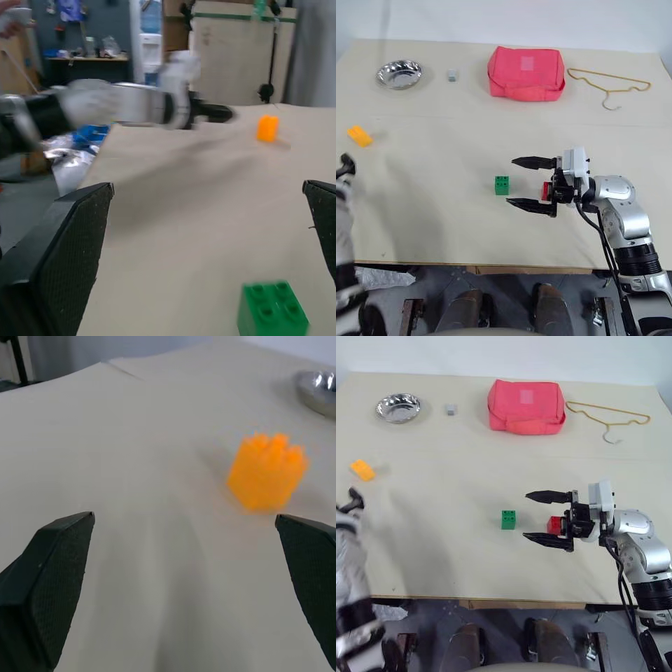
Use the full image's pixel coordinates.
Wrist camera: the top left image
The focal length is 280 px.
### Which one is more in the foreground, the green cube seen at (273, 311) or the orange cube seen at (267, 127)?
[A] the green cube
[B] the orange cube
A

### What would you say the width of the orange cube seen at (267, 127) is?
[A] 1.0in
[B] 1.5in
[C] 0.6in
B

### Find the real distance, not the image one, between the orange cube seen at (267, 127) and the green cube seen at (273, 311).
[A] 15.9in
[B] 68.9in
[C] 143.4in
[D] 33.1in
A

